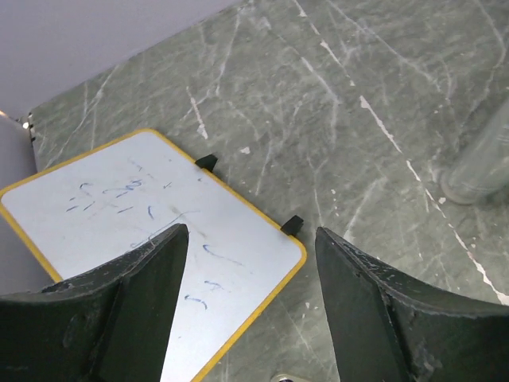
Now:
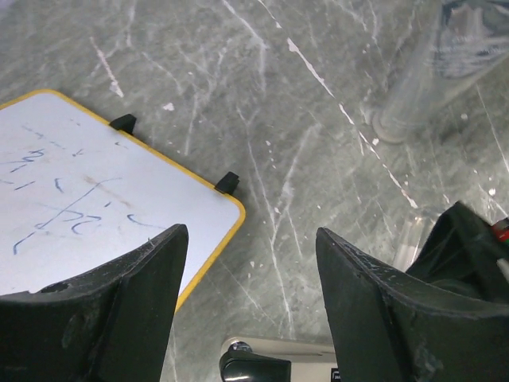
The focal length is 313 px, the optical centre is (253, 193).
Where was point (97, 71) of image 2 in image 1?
[188, 115]
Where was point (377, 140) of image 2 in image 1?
[444, 199]
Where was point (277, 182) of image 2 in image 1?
[338, 229]
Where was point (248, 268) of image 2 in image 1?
[303, 308]
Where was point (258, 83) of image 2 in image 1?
[328, 135]
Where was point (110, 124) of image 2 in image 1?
[195, 162]
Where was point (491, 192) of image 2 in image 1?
out of view
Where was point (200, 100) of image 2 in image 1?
[274, 147]
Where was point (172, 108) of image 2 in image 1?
[248, 152]
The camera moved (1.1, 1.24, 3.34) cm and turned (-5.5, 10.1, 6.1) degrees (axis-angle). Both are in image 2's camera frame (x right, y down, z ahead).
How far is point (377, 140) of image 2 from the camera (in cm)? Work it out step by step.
Match in image 1: (444, 199)
Lens distortion: small
With the camera's turn undone = (444, 199) rotated by (5.5, -10.1, -6.1) degrees = (374, 154)
Parallax in y = 154 - 140 = 14 px
Pixels from centre = 154 - 193 = -39 px
Depth = (focal length * move down - pixels from centre * move ahead) / parallax = (313 * 1.24 - (-39) * 3.34) / 14 = (388.12 - (-130.26)) / 14 = 518.38 / 14 = 37.0 cm
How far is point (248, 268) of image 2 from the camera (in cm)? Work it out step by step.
Match in image 1: (303, 308)
Lens distortion: small
With the camera's turn undone = (303, 308) rotated by (5.5, -10.1, -6.1) degrees = (257, 271)
Parallax in x = 257 - 248 = 9 px, too small to triangulate
Depth by eye ≈ 35.3 cm
